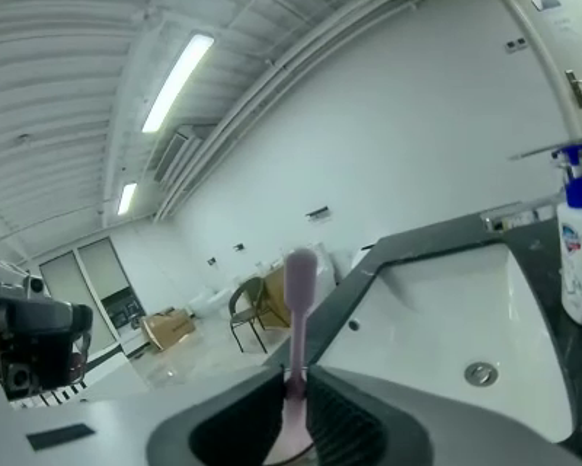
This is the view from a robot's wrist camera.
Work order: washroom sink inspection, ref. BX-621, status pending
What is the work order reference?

BX-621

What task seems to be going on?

A gripper is handling a slim pink object beside a sink.

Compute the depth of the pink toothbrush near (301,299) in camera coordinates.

Maybe 0.10 metres.

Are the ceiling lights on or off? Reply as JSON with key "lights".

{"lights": "on"}

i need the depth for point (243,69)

Close to 2.17 metres.

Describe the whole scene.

A dark gripper with a slim pink object between its fingers is next to a white sink set in a dark countertop. Behind it is a white-walled room with a chair, cardboard boxes and windows. Bright strip lights hang from the ceiling.

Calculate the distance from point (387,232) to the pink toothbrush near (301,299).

Close to 2.38 metres.

